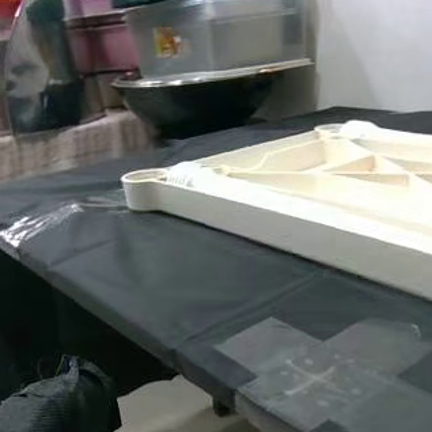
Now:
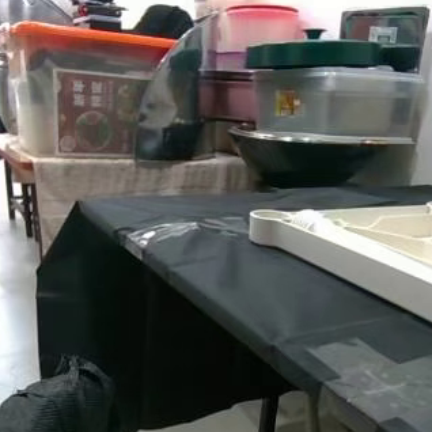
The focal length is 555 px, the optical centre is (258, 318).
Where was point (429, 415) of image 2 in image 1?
[366, 407]
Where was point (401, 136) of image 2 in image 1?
[298, 58]
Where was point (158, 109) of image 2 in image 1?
[26, 72]
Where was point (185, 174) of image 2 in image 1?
[75, 141]
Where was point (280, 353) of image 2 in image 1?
[184, 358]
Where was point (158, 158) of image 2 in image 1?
[40, 128]
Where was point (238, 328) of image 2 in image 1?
[133, 331]
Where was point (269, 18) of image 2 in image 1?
out of view
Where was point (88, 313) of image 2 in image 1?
out of view
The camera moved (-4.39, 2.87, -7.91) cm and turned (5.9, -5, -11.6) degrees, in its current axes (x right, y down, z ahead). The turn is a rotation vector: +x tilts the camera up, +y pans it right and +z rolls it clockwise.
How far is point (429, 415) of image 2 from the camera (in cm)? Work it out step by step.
In image 1: (366, 407)
Lens distortion: small
Corrected for the turn = (366, 407) rotated by (-5.9, 5, 11.6) degrees = (393, 495)
Parallax in y = 495 - 415 = 80 px
Pixels from centre = 495 - 318 = 177 px
Depth = (focal length * move down - pixels from centre * move ahead) / parallax = (555 * 2.87 - 177 * (-7.91)) / 80 = (1592.85 - (-1400.07)) / 80 = 2992.92 / 80 = 37.4 cm
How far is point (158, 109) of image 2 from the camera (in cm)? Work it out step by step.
In image 1: (26, 72)
Lens distortion: small
Corrected for the turn = (26, 72) rotated by (-5.9, 5, 11.6) degrees = (133, 109)
Parallax in x = 133 - 158 = -25 px
Pixels from centre = 133 - 258 = -125 px
Depth = (focal length * move right - pixels from centre * move ahead) / parallax = (555 * (-4.39) - (-125) * (-7.91)) / (-25) = (-2436.45 - 988.75) / (-25) = -3425.2 / (-25) = 137.0 cm
